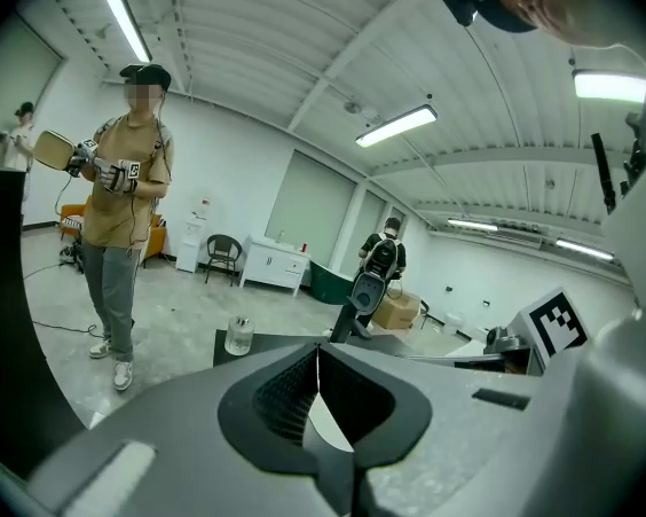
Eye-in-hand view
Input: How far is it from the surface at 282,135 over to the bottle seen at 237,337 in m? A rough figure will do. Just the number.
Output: 3.3
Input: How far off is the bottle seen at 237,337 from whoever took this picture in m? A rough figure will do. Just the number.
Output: 0.4
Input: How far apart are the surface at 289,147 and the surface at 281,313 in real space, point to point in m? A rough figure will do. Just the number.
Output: 2.7
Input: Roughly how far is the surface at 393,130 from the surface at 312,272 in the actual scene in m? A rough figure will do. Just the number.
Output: 2.6
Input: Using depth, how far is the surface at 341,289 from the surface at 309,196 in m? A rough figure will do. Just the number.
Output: 1.9
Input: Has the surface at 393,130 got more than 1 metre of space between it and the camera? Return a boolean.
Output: true
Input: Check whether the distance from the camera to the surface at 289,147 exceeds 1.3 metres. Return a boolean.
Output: true
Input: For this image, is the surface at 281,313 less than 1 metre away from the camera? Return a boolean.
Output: false
